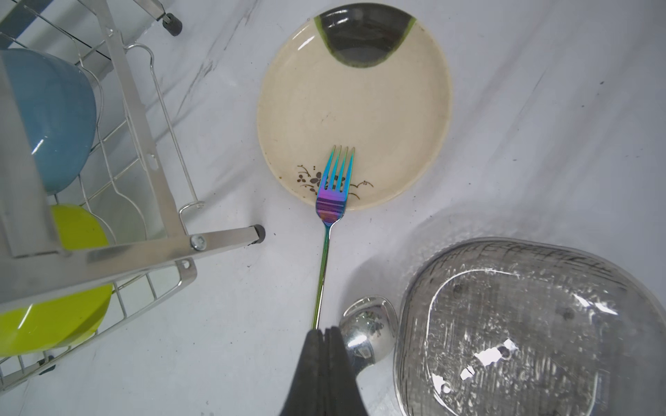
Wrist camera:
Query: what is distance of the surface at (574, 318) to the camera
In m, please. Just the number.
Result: 0.145
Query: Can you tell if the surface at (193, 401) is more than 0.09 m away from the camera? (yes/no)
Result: Yes.
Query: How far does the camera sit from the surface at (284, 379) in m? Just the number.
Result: 0.202
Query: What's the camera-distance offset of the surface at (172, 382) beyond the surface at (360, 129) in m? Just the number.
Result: 0.034
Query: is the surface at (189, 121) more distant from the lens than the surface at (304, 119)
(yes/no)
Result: Yes.
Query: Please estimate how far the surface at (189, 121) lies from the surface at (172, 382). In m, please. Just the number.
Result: 0.246
